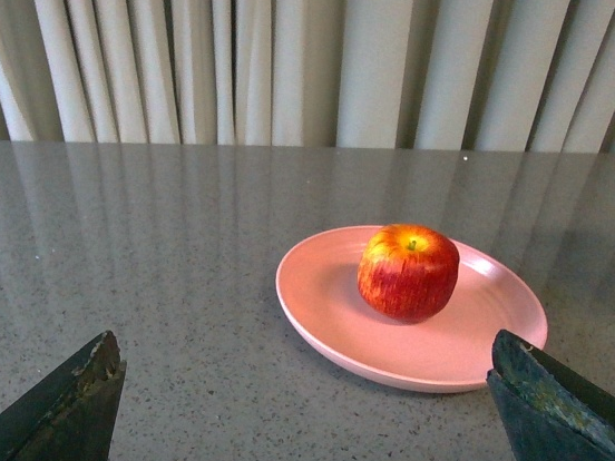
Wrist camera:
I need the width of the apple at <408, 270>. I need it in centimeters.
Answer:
6.7 cm.
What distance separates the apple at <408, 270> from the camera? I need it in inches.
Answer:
11.8 in.
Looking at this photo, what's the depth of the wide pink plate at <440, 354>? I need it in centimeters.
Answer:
31.0 cm.
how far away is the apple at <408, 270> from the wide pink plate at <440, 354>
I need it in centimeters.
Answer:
6.6 cm.
